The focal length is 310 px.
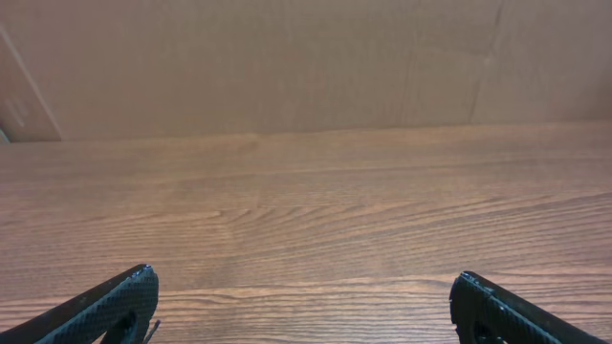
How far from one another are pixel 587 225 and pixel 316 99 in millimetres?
430

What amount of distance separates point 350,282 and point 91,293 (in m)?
0.25

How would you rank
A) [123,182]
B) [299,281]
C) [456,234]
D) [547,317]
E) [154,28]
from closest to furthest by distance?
[547,317], [299,281], [456,234], [123,182], [154,28]

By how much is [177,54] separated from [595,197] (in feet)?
2.14

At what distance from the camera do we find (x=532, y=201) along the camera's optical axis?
39.9cm

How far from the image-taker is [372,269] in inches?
12.12

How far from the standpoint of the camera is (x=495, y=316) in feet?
0.24

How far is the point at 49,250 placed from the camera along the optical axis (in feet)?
1.11

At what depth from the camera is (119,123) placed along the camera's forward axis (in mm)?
585

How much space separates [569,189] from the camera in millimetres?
418

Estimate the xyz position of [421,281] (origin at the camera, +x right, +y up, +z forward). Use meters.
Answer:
(0.108, -0.103, 0.294)

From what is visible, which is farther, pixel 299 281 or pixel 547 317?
pixel 299 281

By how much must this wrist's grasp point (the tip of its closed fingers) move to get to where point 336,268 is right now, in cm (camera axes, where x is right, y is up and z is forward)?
(3.0, -6.2, 21.6)

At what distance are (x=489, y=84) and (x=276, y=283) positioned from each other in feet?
1.79

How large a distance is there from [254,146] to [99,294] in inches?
19.41

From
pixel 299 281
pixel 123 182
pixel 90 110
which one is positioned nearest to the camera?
pixel 299 281

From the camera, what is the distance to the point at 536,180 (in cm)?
44.1

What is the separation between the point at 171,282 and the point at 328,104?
0.41m

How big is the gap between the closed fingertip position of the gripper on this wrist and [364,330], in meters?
0.19

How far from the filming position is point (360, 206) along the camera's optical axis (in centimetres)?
39.7

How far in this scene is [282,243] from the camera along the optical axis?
343 mm

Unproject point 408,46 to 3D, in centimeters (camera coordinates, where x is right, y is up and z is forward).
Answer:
(17.7, 22.1, 54.0)

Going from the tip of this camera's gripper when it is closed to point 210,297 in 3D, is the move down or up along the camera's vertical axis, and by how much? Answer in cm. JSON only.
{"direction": "down", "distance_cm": 8.0}

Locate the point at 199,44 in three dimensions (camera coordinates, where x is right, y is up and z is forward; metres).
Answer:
(-0.181, 0.216, 0.518)

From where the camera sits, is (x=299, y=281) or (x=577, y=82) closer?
(x=299, y=281)

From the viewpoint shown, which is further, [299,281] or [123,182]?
[123,182]

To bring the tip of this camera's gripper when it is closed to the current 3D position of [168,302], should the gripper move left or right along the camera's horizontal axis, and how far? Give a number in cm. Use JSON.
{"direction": "left", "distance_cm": 12.5}
